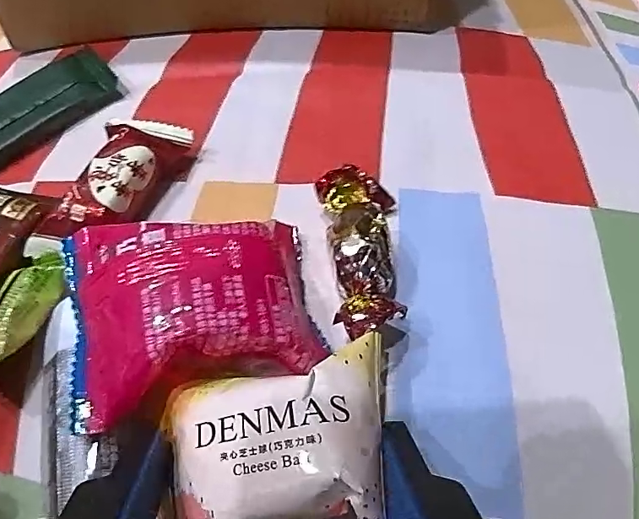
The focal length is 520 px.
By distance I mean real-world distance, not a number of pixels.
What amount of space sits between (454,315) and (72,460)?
0.109m

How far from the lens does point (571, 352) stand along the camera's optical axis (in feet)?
0.448

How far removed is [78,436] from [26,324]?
4.5 cm

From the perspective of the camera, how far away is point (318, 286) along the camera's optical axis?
0.498 ft

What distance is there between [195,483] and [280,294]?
4.8 cm

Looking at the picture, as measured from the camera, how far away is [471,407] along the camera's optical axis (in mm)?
129

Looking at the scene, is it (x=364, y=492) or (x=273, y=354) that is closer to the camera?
(x=364, y=492)

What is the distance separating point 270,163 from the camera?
0.182 metres

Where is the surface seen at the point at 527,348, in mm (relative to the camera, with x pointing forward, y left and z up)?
(138, -59, -24)

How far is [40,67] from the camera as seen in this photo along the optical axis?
0.777 feet

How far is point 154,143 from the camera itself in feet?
0.559

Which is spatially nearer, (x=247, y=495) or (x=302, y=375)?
(x=247, y=495)

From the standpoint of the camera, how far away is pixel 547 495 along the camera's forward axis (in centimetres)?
11.4

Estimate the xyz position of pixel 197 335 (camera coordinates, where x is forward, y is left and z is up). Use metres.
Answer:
(0.112, 0.027, -0.017)

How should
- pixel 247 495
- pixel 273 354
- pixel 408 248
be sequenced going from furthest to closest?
pixel 408 248
pixel 273 354
pixel 247 495

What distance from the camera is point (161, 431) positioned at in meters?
0.109

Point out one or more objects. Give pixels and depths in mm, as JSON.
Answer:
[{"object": "magenta snack bag", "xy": [190, 305], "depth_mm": 115}, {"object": "twisted foil candy", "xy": [359, 245], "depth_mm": 138}]

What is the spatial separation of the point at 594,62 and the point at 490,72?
0.064 meters
